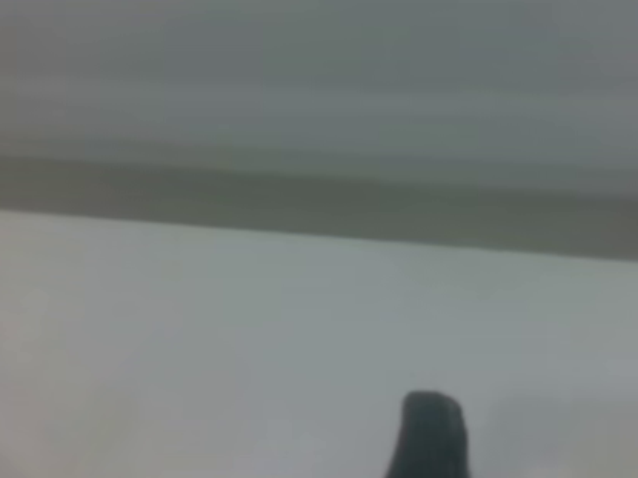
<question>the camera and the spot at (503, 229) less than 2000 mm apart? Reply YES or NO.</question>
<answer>YES</answer>
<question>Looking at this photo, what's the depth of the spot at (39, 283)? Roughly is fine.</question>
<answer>about 539 mm</answer>
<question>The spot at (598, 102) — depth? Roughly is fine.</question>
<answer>about 509 mm</answer>
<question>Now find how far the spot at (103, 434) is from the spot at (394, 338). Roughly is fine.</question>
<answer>about 163 mm</answer>
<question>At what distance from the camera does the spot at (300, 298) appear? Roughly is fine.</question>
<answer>about 525 mm</answer>
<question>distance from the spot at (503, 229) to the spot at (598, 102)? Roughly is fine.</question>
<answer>about 140 mm</answer>
